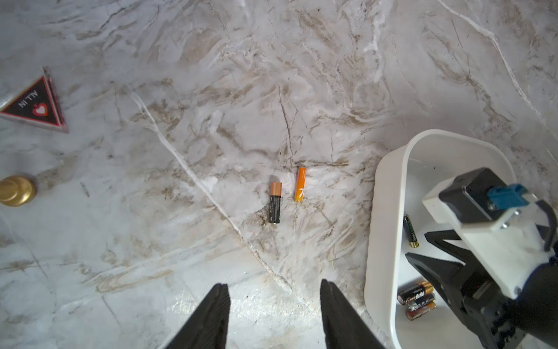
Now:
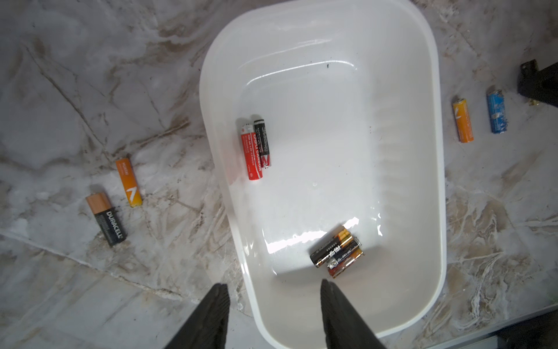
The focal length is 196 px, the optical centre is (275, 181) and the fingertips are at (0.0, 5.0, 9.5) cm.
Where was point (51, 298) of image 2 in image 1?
[195, 247]
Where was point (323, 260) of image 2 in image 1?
[410, 300]
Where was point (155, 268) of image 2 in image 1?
[283, 256]
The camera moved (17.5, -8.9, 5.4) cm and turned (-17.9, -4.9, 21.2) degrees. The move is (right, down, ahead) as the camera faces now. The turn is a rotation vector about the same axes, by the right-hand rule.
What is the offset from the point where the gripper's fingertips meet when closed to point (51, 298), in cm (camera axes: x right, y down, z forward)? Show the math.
Match in image 1: (195, 247)
Lens distortion: small
Corrected for the turn = (195, 247) rotated by (17.9, 4.9, -21.2) degrees = (234, 203)
Disparity in x = 234 - 51 = 183 px
Pixels from centre = 234 - 275 = -41 px
Depth = (focal length * move right - pixels from centre * move ahead) / disparity = (196 * 17.5 - (-41) * 5.4) / 183 = (3430 - (-221.4)) / 183 = 3651.4 / 183 = 20.0 cm
Right of the camera ≈ -23.0 cm
Down from the camera ≈ 11.2 cm
From the fingertips = (right, down, depth) - fingertips = (-23.0, 11.2, 20.0) - (0.0, 5.0, 9.5) = (-23.0, 6.2, 10.5) cm
If I closed now, would that point be between the fingertips? no
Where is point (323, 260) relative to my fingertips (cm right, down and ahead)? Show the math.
Match in image 1: (410, 300)
Lens distortion: small
Corrected for the turn = (410, 300) rotated by (17.9, 4.9, -21.2) degrees = (445, 178)
Disparity in x = 445 - 323 = 122 px
Pixels from centre = 445 - 275 = 170 px
Depth = (focal length * move right - pixels from centre * move ahead) / disparity = (196 * 17.5 - 170 * 5.4) / 122 = (3430 - 918) / 122 = 2512 / 122 = 20.6 cm
Right of the camera ≈ 5.0 cm
Down from the camera ≈ 7.7 cm
From the fingertips = (right, down, depth) - fingertips = (5.0, 7.7, 20.6) - (0.0, 5.0, 9.5) = (5.0, 2.7, 11.1) cm
If I closed now, would that point be between the fingertips? no
